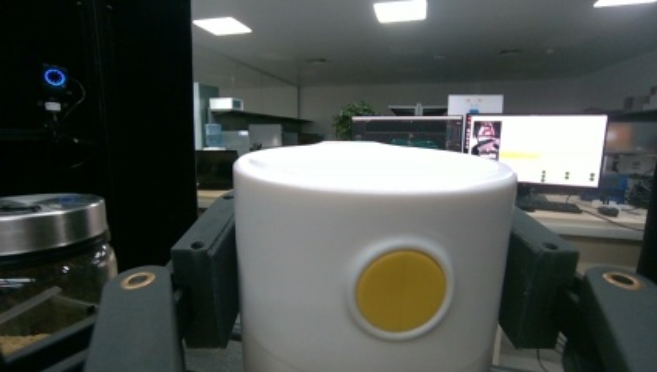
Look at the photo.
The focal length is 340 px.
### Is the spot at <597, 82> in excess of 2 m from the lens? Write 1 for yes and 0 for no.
1

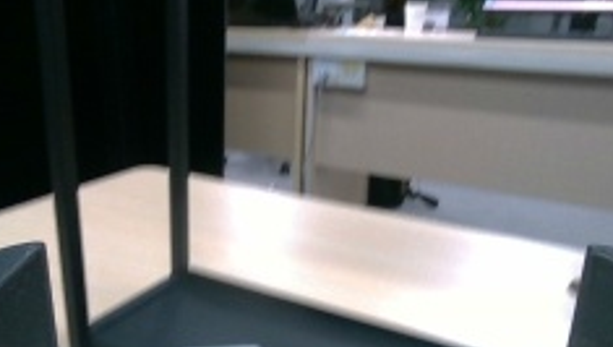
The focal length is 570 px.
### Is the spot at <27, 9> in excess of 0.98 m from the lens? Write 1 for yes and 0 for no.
1

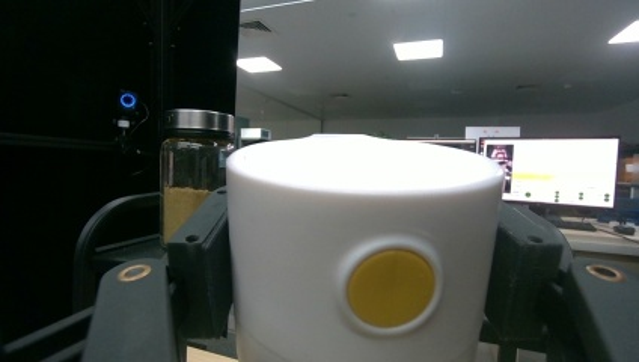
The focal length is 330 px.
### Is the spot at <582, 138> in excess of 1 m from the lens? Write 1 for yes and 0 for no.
1

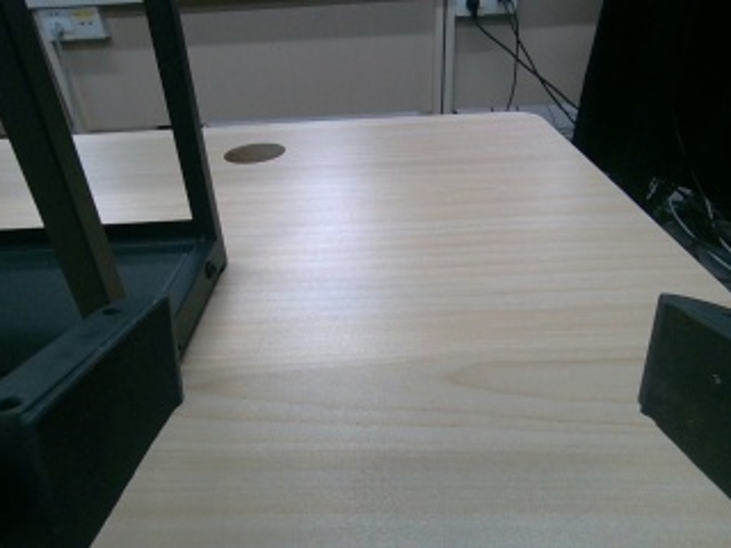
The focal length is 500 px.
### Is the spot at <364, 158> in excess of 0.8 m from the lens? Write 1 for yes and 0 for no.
0

